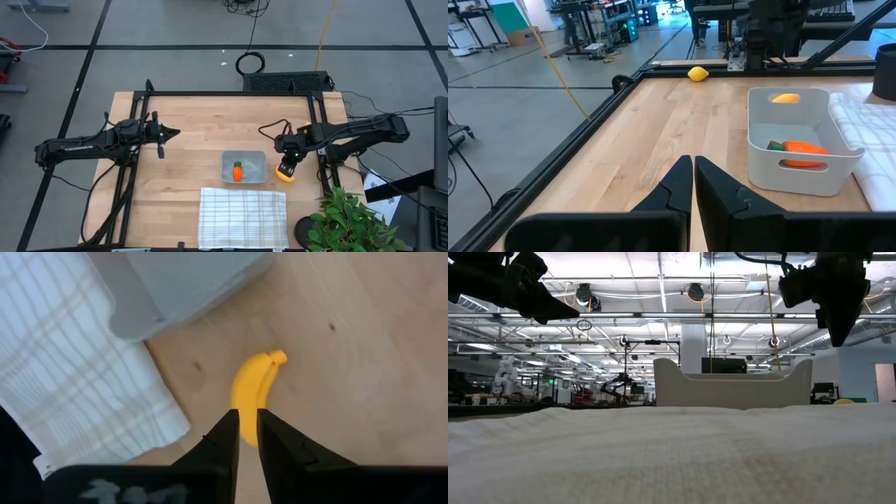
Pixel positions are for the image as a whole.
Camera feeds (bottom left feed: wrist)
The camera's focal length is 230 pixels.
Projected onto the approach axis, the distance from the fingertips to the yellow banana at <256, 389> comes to 7.7 cm.
